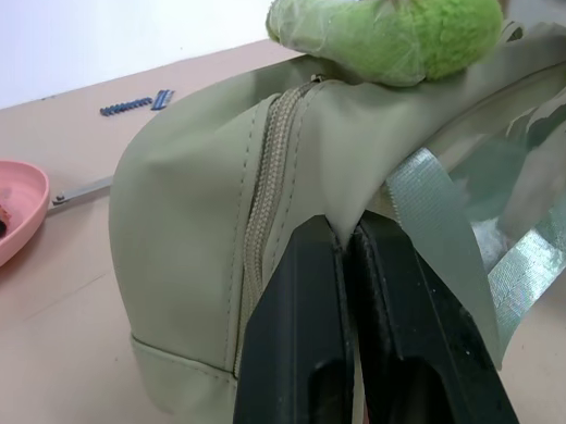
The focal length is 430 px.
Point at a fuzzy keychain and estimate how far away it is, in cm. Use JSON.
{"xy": [401, 37], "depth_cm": 10.5}
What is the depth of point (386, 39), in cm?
10.6
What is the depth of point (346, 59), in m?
0.116
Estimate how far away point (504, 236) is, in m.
0.188
